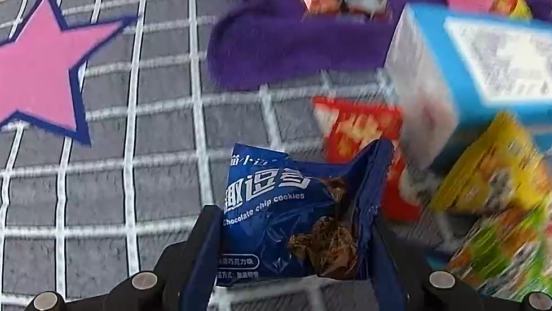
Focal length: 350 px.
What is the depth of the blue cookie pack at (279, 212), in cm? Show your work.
Physical size: about 4.9 cm
Opposite edges: (224, 215), (378, 209)
Apparent size = sqrt((378 - 224)^2 + (215 - 209)^2) = 154 px
Depth = focal length * physical size / apparent size = 350 * 4.9 / 154 = 11.1 cm
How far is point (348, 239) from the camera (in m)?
0.101
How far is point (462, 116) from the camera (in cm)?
15.7
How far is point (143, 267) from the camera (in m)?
0.147
